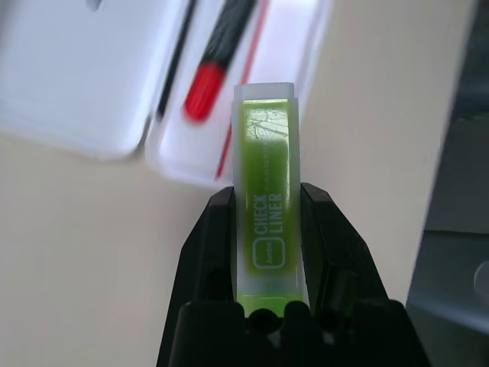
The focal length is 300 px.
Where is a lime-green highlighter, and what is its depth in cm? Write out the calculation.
Location: (265, 120)
Edge pixels: (236, 200), (298, 199)
Apparent span = sqrt((298 - 236)^2 + (200 - 199)^2) = 62 px
Physical span: about 2.4 cm
Distance from the camera = focal length * physical span / apparent span = 300 * 2.4 / 62 = 11.6 cm
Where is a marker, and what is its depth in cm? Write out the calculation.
Location: (230, 27)
Edge pixels: (204, 53), (230, 63)
Apparent span = sqrt((230 - 204)^2 + (63 - 53)^2) = 28 px
Physical span: about 1.7 cm
Distance from the camera = focal length * physical span / apparent span = 300 * 1.7 / 28 = 18.2 cm
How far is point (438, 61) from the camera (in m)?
0.179
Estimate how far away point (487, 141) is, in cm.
54.2
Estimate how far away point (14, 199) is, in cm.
21.5
